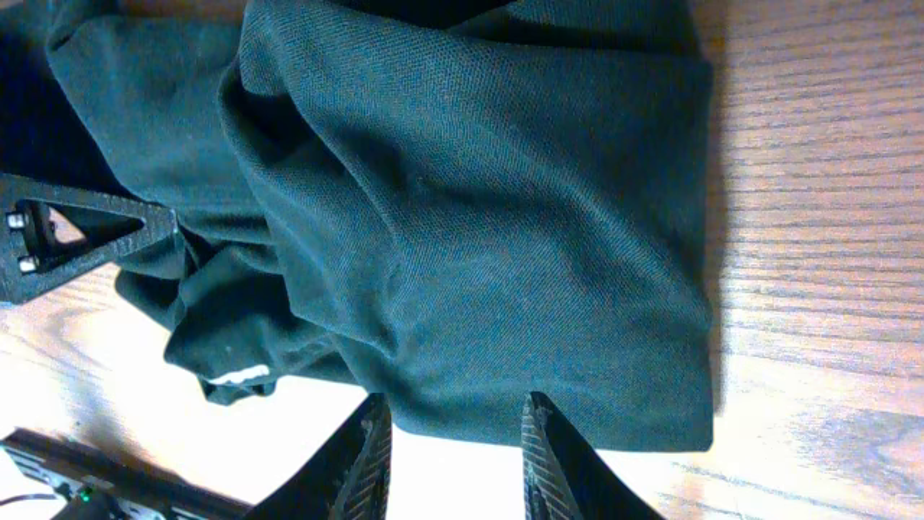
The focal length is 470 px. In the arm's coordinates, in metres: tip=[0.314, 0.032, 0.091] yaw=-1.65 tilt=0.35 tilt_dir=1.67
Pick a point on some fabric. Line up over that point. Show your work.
Fabric: pixel (422, 161)
Going straight down, the gripper lands at: (532, 267)
Error right in the image ≈ -0.040 m
Error up in the image ≈ 0.031 m
Image right, in the arm's axes = (cos(yaw), sin(yaw)) = (cos(-1.65), sin(-1.65)) = (-0.079, -0.997)
Image up, in the arm's axes = (-sin(yaw), cos(yaw)) = (0.997, -0.079)
Move = error right × image right + error up × image up = -0.040 × (-0.079, -0.997) + 0.031 × (0.997, -0.079) = (0.034, 0.037) m
New position = tip + move = (0.314, 0.032) + (0.034, 0.037) = (0.348, 0.069) m
Distance to move = √(0.034² + 0.037²) = 0.050 m
Lined up to begin with (within 0.02 m)? 0.050 ≥ 0.02, so no
